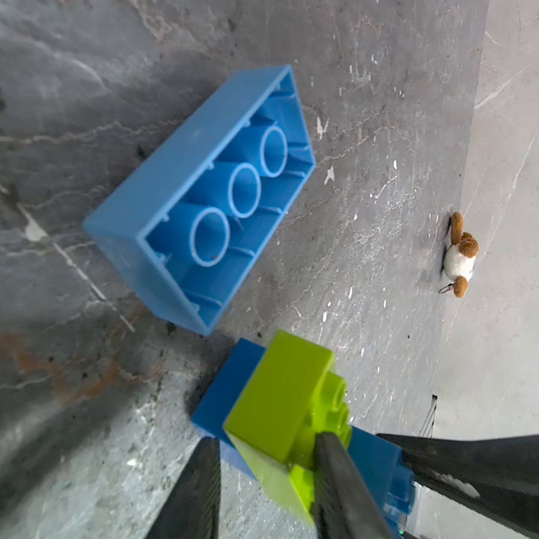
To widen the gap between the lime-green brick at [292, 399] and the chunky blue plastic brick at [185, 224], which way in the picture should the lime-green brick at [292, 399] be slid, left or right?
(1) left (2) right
(2)
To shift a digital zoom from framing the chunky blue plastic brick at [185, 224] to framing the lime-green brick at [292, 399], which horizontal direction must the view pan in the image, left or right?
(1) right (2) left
(1)
